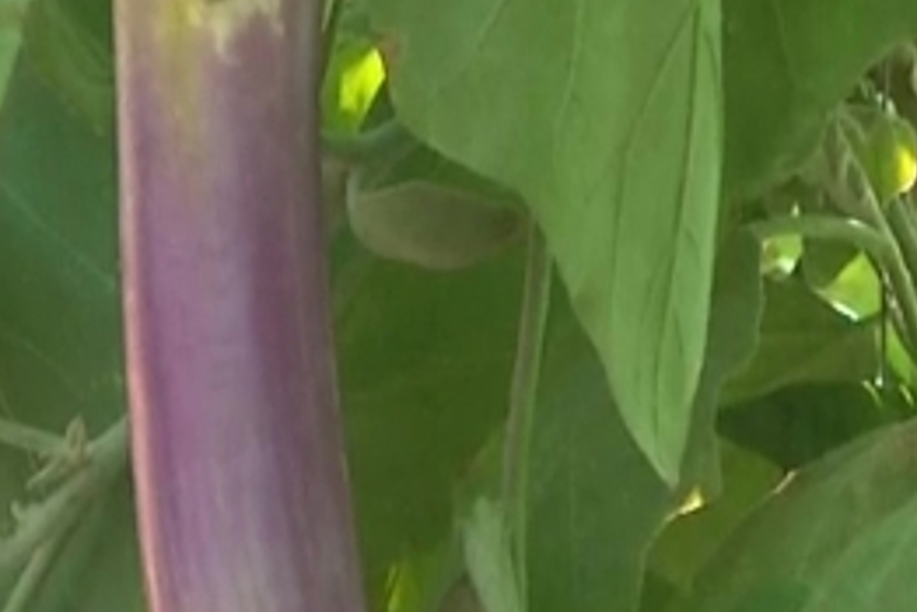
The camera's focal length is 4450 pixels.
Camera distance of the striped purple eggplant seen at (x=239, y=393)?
83.1 cm
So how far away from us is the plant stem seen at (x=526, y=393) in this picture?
93.5 cm
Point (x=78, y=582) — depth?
96.7 cm
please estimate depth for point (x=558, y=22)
85.9 cm
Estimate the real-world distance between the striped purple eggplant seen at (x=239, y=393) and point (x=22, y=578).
14.7 cm
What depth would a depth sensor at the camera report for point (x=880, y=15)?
98.6 cm
